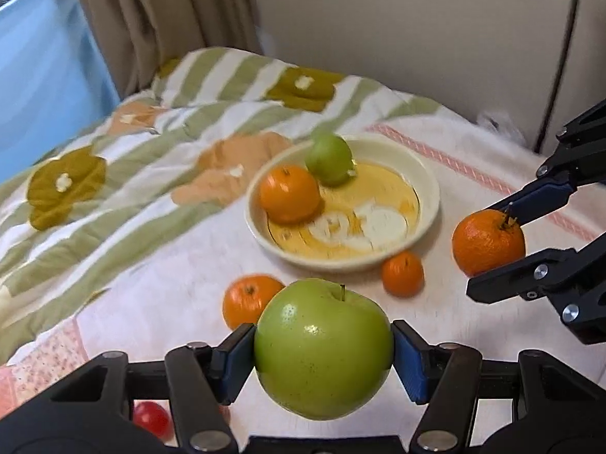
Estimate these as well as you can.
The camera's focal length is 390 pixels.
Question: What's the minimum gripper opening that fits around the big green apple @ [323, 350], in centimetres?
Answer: Roughly 4.9 centimetres.

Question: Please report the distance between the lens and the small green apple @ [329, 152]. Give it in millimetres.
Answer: Around 404 millimetres.

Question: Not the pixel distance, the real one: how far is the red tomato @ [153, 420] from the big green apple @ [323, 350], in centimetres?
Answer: approx 21.4 centimetres

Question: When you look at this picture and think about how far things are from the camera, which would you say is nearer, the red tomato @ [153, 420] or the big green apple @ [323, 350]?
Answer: the big green apple

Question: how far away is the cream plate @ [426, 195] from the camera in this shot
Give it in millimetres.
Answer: It's about 381 millimetres away.

